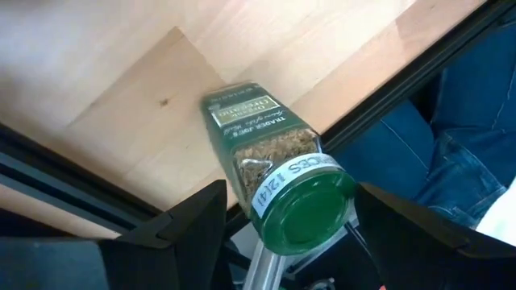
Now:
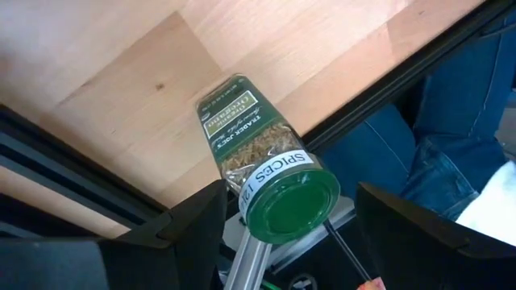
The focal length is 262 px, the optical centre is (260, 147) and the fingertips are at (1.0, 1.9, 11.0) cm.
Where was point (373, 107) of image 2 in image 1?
[387, 107]
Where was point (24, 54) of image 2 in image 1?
[30, 81]
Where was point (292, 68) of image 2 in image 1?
[299, 73]
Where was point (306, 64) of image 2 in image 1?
[314, 68]
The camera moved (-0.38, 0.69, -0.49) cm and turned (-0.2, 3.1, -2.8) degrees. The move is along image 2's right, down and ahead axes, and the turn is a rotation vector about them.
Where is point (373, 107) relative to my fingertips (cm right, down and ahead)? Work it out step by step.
In image 1: (387, 107)
Lens distortion: small
Without the rotation = (387, 107) rotated by (0.2, -3.1, 2.8) degrees = (372, 113)
Parallax in y = 113 - 107 = 6 px, too small to triangulate
Depth: about 24.9 cm
Right of the camera: about 10.9 cm
Down from the camera: about -3.9 cm
From the fingertips = (right, down, depth) - fingertips = (10.9, -3.9, 24.9) - (1.0, 1.9, 11.0) = (9.9, -5.8, 13.9) cm
Would the fingertips close on that exact spot? no
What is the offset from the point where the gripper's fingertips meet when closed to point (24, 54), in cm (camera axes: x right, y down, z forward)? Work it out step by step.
In image 1: (30, 81)
Lens distortion: small
Without the rotation = (30, 81) rotated by (0.2, -3.1, 2.8) degrees = (7, 65)
Parallax in x = 7 - 24 = -17 px
Pixels from centre = 7 - 260 = -253 px
Depth = (focal length * move right - pixels from centre * move ahead) / parallax = (262 * (-0.38) - (-253) * (-0.49)) / (-17) = (-99.56 - 123.97) / (-17) = -223.53 / (-17) = 13.1 cm
Right of the camera: about -11.9 cm
Down from the camera: about -4.8 cm
From the fingertips = (right, down, depth) - fingertips = (-11.9, -4.8, 13.1) - (1.0, 1.9, 11.0) = (-12.9, -6.7, 2.1) cm
Would the fingertips close on that exact spot? no
